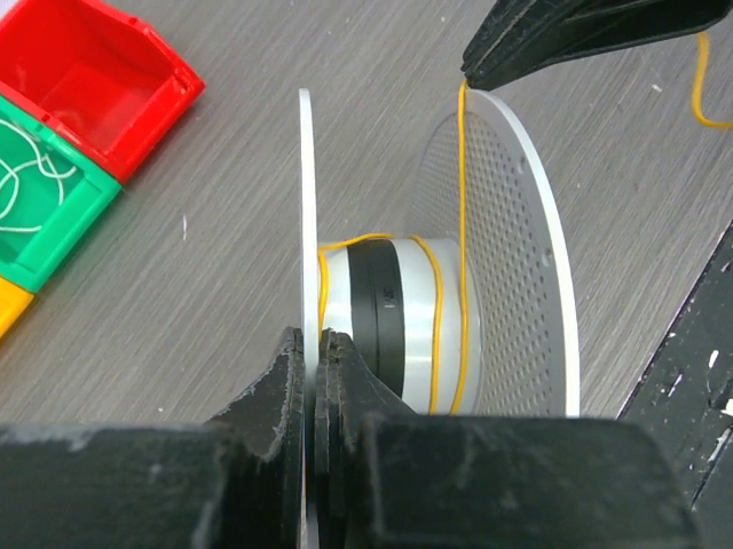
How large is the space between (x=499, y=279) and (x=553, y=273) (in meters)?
0.034

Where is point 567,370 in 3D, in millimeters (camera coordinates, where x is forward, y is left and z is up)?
(122, -48, -23)

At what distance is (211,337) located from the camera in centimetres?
40.5

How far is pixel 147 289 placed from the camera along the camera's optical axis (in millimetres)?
422

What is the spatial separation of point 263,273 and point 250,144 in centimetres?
12.8

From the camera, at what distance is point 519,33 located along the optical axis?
166mm

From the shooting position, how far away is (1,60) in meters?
0.437

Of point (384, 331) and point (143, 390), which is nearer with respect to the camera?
point (384, 331)

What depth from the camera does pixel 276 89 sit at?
46.8cm

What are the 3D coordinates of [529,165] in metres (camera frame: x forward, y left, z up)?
(0.140, -0.045, 0.030)

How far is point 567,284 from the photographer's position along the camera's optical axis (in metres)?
0.125

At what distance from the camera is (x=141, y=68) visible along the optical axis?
1.573 ft

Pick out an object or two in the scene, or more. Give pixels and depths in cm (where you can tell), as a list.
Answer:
- thin yellow cable (463,229)
- hub (393,326): 17.5 cm

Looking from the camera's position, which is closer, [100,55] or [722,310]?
[722,310]

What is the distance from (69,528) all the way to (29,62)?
0.578m

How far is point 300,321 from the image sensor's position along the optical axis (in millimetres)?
403

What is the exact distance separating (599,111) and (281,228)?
287mm

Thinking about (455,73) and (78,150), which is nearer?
(78,150)
